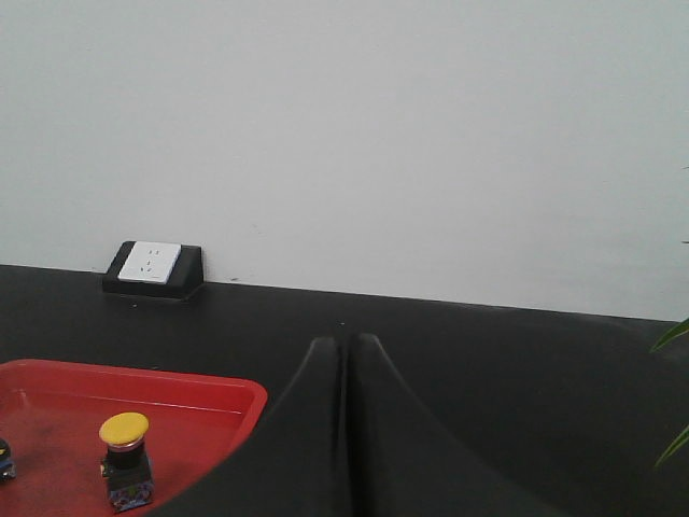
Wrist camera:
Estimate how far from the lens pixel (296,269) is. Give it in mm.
Roughly 966 mm.
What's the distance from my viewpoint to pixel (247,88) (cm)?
That's 87.0 cm.
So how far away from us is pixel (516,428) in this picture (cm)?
Depth: 60.2 cm.
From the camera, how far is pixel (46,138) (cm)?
About 95.2 cm.
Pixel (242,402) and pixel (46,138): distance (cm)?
They're about 64.8 cm apart.
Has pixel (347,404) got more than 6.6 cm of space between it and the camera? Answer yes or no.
yes
